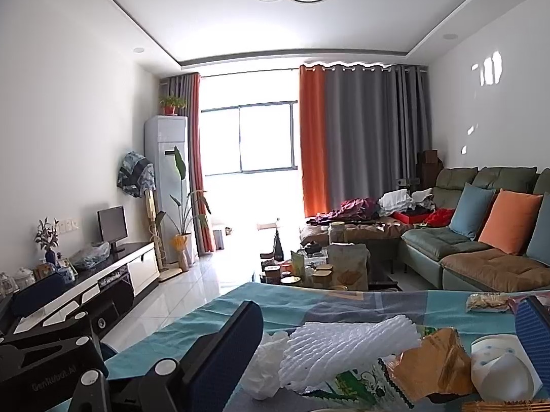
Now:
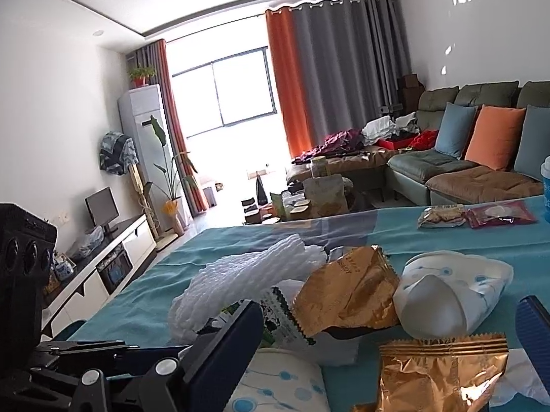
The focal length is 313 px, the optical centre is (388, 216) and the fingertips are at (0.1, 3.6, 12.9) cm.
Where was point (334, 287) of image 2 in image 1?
[428, 361]
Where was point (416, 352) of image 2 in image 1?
[499, 410]
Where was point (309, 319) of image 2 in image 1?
[414, 387]
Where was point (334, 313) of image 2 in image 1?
[434, 382]
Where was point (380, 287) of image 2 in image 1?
[456, 362]
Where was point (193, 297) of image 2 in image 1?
[302, 361]
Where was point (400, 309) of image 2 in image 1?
[479, 380]
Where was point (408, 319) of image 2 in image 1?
[486, 388]
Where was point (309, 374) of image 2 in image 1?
out of view
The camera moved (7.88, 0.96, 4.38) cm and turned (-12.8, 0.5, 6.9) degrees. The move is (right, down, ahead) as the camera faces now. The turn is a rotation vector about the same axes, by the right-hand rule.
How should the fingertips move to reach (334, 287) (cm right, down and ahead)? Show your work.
Match in image 1: (428, 361)
Lens distortion: too large to triangulate
Depth by eye ≈ 21.2 cm
Right of the camera ≈ -3.8 cm
Down from the camera ≈ 4.9 cm
From the fingertips = (right, down, depth) - fingertips = (-3.8, 4.9, 21.2) - (0.1, 3.6, 12.9) = (-3.9, 1.3, 8.3) cm
Between the fingers? no
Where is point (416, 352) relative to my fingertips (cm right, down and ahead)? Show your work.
Match in image 1: (499, 410)
Lens distortion: too large to triangulate
Depth by eye ≈ 15.7 cm
Right of the camera ≈ 1.5 cm
Down from the camera ≈ 7.3 cm
From the fingertips = (right, down, depth) - fingertips = (1.5, 7.3, 15.7) - (0.1, 3.6, 12.9) = (1.4, 3.7, 2.8) cm
Between the fingers? no
